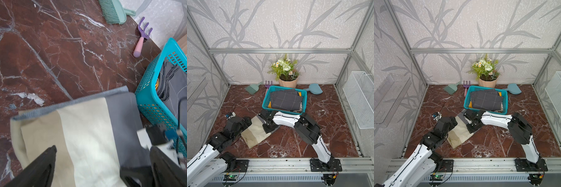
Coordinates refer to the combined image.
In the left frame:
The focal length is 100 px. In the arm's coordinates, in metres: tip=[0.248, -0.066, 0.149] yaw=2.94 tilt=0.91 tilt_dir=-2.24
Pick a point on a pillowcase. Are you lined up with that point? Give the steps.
Pillowcase: at (85, 129)
Where the gripper would land if lowered straight down: (68, 140)
Offset right in the picture ≈ 0.033 m
Offset up in the picture ≈ 0.017 m
Picture right, in the arm's axes = (cos(yaw), sin(yaw)) = (cos(2.94), sin(2.94)) = (-0.980, 0.200)
Picture up, in the arm's axes = (-sin(yaw), cos(yaw)) = (-0.200, -0.980)
Move = offset right · picture right + offset up · picture up = 0.033 · (-0.980, 0.200) + 0.017 · (-0.200, -0.980) = (-0.036, -0.010) m
New position = tip + move = (0.248, -0.066) + (-0.036, -0.010) = (0.212, -0.076) m
Length of the move = √((-0.036)² + (-0.010)²) = 0.037 m
Lined up (within 0.02 m)? 0.037 ≥ 0.02, so no
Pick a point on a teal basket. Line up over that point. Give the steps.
Teal basket: at (147, 90)
Where the gripper would land if lowered straight down: (68, 140)
Offset right in the picture ≈ 0.161 m
Offset up in the picture ≈ 0.100 m
Picture right, in the arm's axes = (cos(yaw), sin(yaw)) = (cos(2.94), sin(2.94)) = (-0.980, 0.200)
Picture up, in the arm's axes = (-sin(yaw), cos(yaw)) = (-0.200, -0.980)
Move = offset right · picture right + offset up · picture up = 0.161 · (-0.980, 0.200) + 0.100 · (-0.200, -0.980) = (-0.178, -0.066) m
New position = tip + move = (0.248, -0.066) + (-0.178, -0.066) = (0.070, -0.132) m
Length of the move = √((-0.178)² + (-0.066)²) = 0.190 m
Lined up before the move (within 0.02 m)? 0.190 ≥ 0.02, so no
